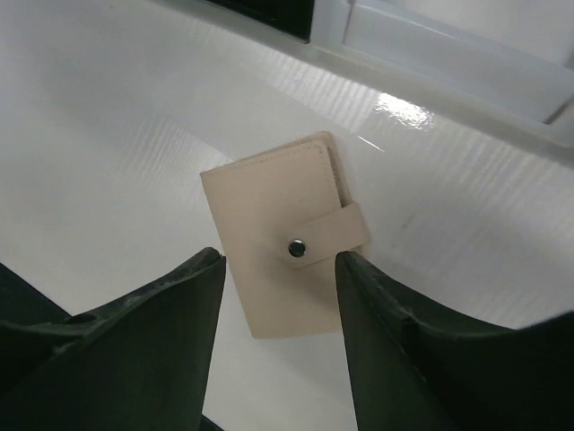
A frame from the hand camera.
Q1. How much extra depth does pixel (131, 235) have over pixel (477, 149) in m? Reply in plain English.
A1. Depth difference is 0.062 m.

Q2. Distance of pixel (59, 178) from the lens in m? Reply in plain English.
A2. Estimated at 0.245 m.

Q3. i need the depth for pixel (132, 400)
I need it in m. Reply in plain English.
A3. The camera is 0.064 m from pixel (132, 400).

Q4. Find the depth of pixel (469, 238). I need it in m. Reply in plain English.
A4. Roughly 0.184 m.

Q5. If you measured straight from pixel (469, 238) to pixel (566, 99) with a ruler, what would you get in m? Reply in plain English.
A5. Roughly 0.078 m.

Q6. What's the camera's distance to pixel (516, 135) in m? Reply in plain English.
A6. The depth is 0.170 m.

